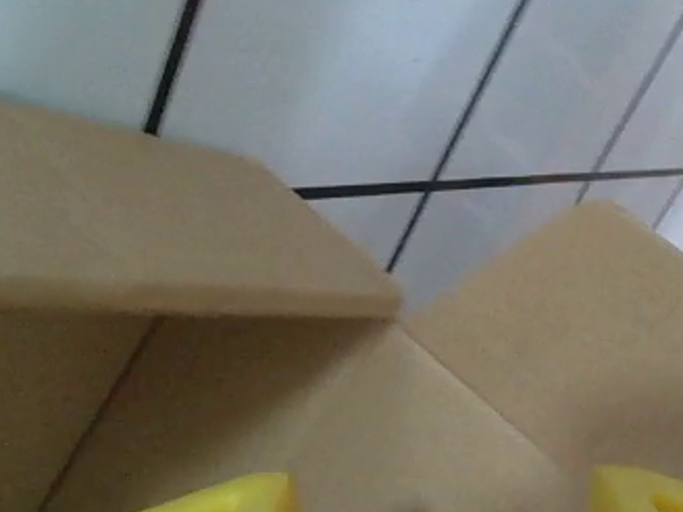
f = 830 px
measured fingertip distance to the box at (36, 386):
12.1 cm
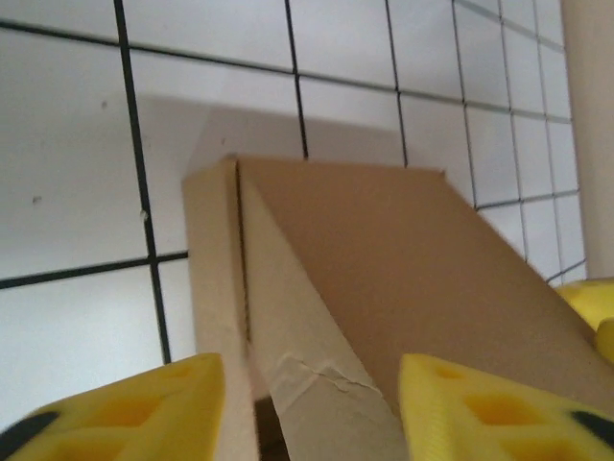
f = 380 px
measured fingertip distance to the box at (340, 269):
4.8 cm
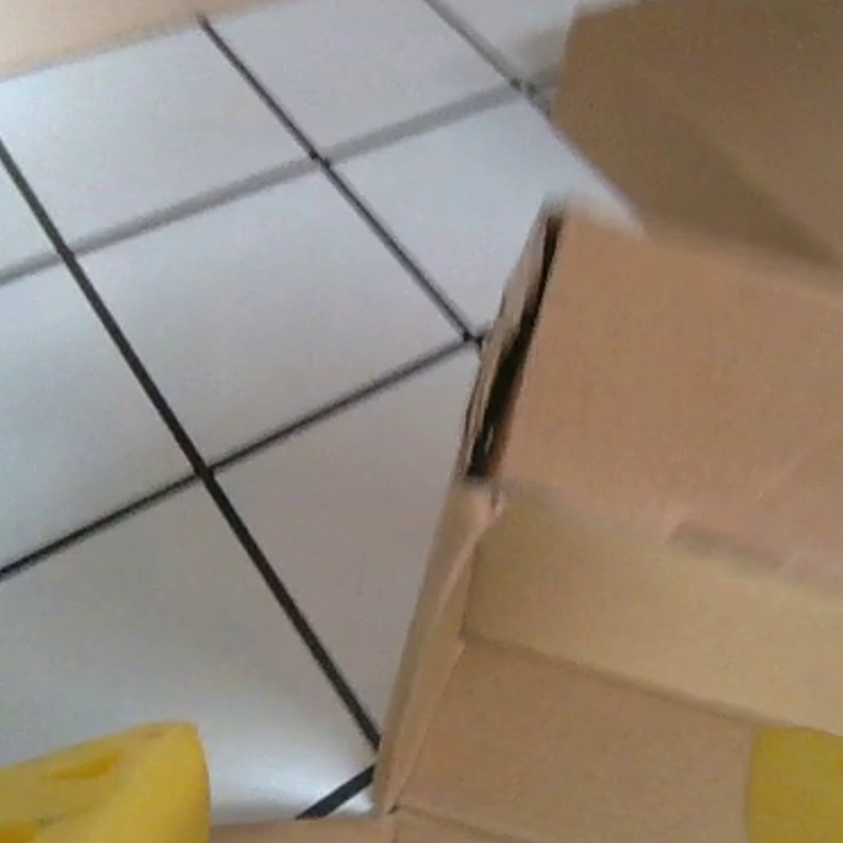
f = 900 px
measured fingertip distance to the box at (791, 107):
29.0 cm
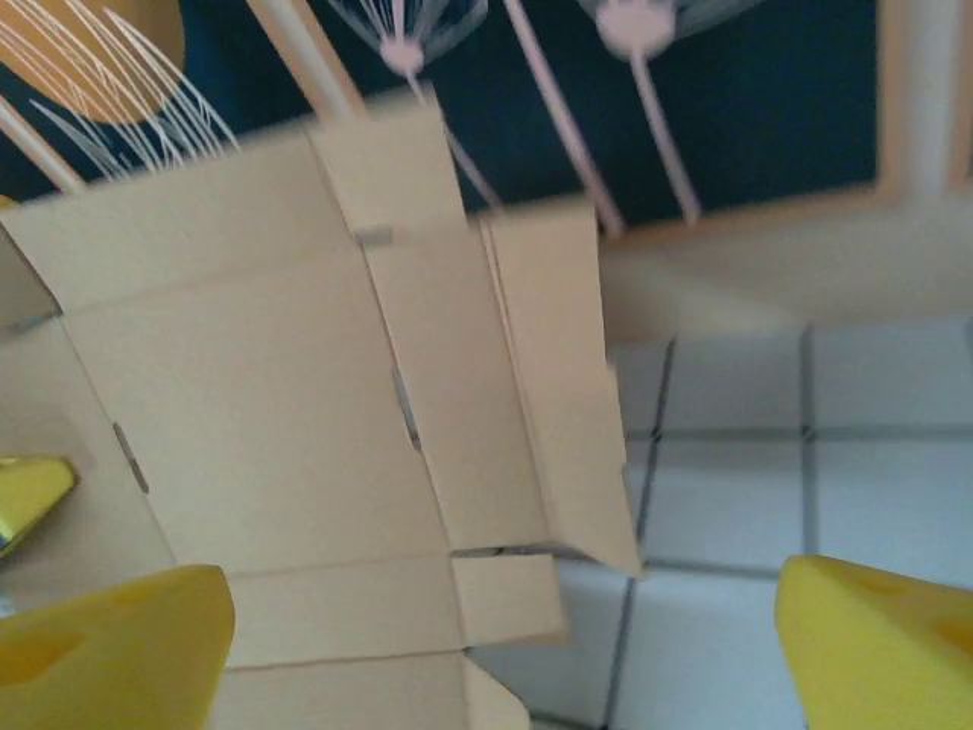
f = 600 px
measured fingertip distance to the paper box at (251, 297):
20.5 cm
